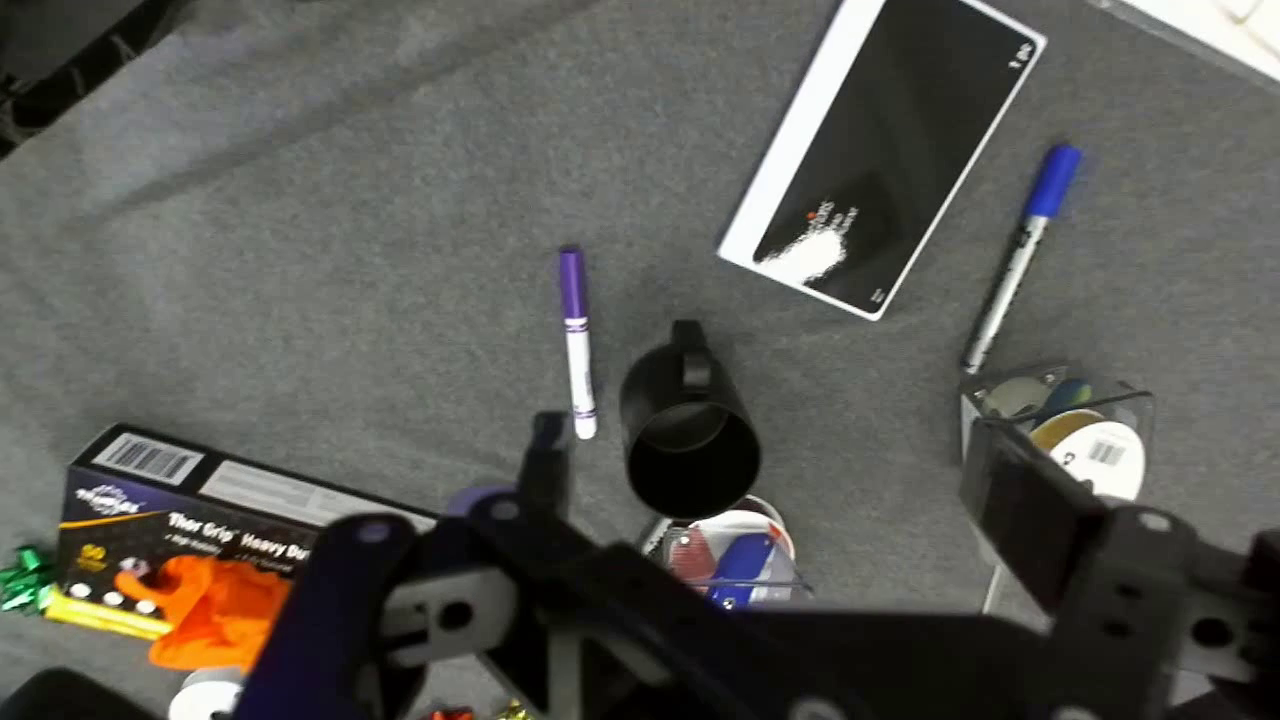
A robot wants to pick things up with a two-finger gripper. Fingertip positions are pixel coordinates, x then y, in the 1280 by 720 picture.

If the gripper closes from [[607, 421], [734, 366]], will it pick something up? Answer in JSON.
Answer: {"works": true}

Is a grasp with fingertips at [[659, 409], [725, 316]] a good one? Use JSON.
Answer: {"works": false, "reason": "slips"}

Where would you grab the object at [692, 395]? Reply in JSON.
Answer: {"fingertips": [[613, 427], [722, 343]]}

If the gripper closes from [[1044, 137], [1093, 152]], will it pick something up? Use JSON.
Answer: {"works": false, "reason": "off_balance"}

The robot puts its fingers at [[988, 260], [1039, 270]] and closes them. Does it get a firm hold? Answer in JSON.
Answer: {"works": true}

